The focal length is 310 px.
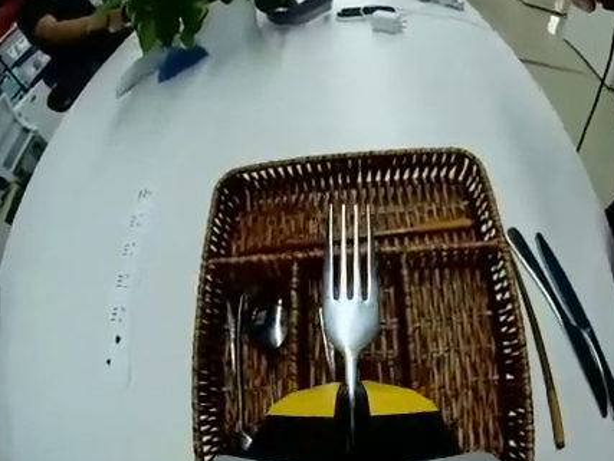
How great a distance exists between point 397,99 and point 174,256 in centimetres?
34.0

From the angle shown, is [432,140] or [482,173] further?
[432,140]

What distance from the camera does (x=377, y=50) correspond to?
1.429ft

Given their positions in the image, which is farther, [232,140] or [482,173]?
[232,140]

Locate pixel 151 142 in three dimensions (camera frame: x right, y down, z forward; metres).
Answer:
(-0.259, -0.148, 0.442)

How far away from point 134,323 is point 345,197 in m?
0.276

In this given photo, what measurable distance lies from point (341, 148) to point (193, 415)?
308mm

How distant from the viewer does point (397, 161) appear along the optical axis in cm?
27.1

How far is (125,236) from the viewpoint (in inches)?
14.16

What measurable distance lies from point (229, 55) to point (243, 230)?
428 millimetres

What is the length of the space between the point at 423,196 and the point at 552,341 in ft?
0.638

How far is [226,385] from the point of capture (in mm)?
237

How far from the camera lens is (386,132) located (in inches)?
13.44

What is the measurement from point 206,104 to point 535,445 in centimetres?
61.6

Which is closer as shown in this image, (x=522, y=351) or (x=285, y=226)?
(x=522, y=351)

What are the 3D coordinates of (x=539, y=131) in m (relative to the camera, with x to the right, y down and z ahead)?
(0.304, -0.142, 0.301)

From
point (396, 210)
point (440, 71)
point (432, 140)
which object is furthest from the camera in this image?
point (440, 71)

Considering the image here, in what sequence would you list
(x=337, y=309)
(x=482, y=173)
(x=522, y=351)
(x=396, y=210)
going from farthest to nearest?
(x=396, y=210), (x=482, y=173), (x=522, y=351), (x=337, y=309)

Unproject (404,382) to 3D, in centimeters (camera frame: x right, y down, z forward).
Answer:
(7.7, 12.2, 21.2)

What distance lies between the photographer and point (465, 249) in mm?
214

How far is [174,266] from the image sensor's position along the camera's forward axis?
12.49 inches

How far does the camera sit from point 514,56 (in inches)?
15.16

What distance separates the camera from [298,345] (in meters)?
0.220
